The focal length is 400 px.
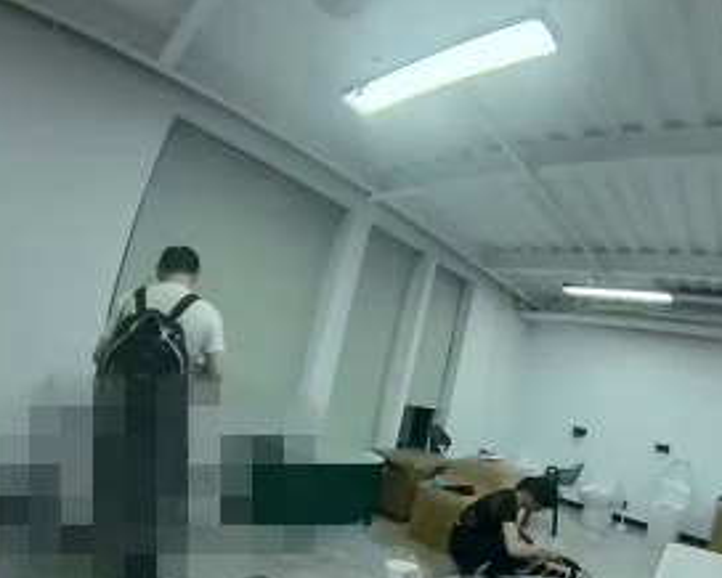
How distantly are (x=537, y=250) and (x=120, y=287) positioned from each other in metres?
3.871

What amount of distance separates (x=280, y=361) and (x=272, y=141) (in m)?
1.783

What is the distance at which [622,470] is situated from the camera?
3728mm

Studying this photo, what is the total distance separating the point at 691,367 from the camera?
3548 millimetres

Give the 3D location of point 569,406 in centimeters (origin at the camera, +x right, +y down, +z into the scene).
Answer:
(262.9, 147.2, 448.4)

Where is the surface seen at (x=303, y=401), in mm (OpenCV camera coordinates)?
(-518, 954, 3471)

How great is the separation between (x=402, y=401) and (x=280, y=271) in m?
1.809

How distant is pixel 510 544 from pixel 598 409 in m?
3.112

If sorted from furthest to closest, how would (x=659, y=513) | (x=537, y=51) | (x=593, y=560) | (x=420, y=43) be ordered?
(x=659, y=513), (x=593, y=560), (x=420, y=43), (x=537, y=51)

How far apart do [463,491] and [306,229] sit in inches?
102.95

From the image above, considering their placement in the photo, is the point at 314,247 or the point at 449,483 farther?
the point at 314,247

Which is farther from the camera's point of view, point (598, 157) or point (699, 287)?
point (699, 287)

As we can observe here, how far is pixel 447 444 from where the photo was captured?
4.283 m

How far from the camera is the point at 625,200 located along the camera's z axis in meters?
2.704

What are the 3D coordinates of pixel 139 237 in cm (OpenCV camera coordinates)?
(-153.4, -39.1, 284.2)

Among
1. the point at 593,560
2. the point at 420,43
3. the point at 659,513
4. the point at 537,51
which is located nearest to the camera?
the point at 537,51

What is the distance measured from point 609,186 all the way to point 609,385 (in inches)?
110.37

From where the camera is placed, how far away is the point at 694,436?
327.8 centimetres

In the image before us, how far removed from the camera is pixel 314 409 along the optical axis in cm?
348.9

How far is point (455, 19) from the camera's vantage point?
1.872 meters

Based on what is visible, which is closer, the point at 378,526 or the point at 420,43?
the point at 420,43

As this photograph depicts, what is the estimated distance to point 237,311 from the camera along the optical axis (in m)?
3.301

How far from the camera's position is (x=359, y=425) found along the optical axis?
4000mm
